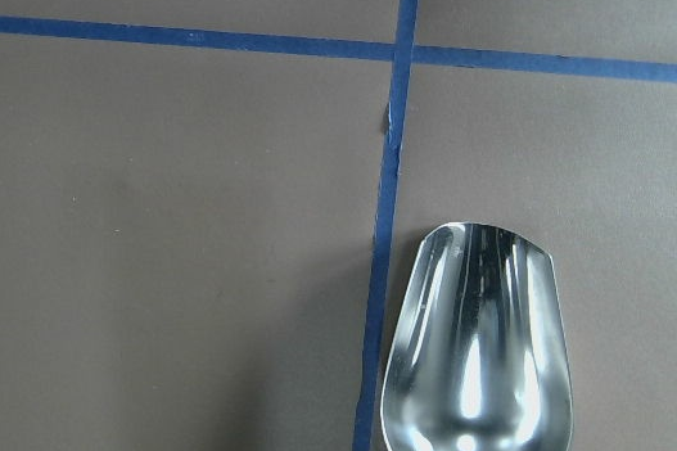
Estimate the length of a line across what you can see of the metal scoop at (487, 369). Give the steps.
Actual span ≈ 9.7 cm
Opposite edges: (386, 369), (568, 369)
Span in pixels = 568 - 386 = 182 px
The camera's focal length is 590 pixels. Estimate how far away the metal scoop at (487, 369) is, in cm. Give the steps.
Depth = focal length · actual span / span in pixels = 590 · 9.7 / 182 = 31.4 cm
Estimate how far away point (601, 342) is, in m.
0.338
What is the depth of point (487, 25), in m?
0.335
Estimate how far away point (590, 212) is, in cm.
33.5
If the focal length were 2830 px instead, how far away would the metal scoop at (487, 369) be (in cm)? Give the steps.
Depth = focal length · actual span / span in pixels = 2830 · 9.7 / 182 = 150.8 cm
